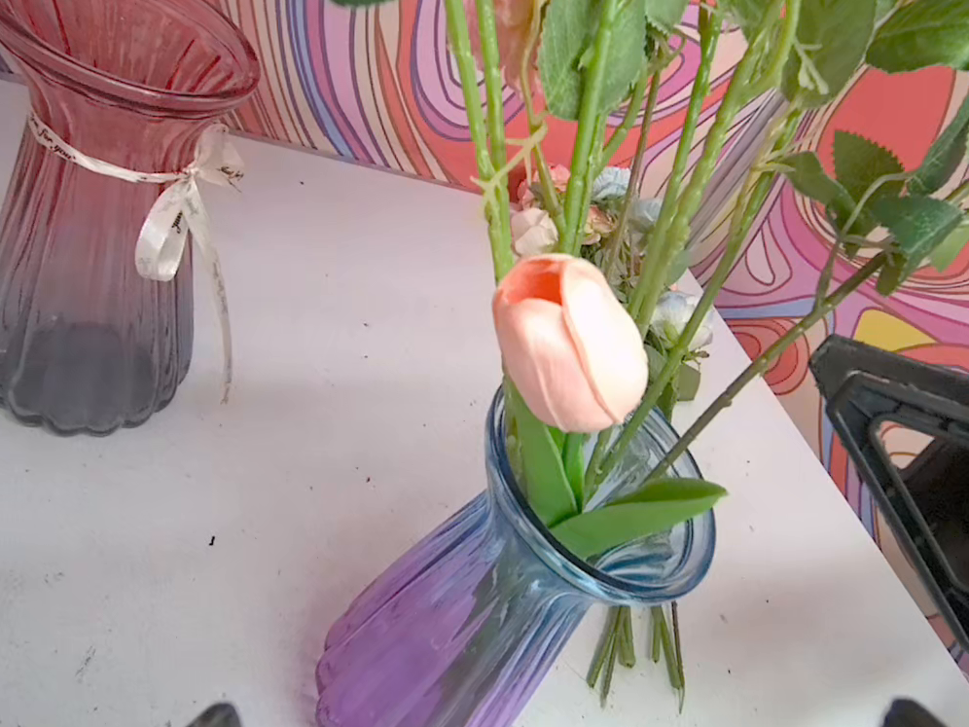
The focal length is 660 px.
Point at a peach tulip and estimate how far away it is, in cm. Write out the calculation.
Location: (570, 339)
Edge pixels: (510, 379), (622, 307)
Size in pixels = sqrt((622 - 510)**2 + (379 - 307)**2) = 133 px
Real size ~ 3.3 cm
Distance = focal length * real size / size in pixels = 660 * 3.3 / 133 = 16.4 cm
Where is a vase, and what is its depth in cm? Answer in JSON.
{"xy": [142, 54], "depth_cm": 30.6}
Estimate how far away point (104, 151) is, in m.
0.274
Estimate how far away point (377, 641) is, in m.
0.302
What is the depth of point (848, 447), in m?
0.204
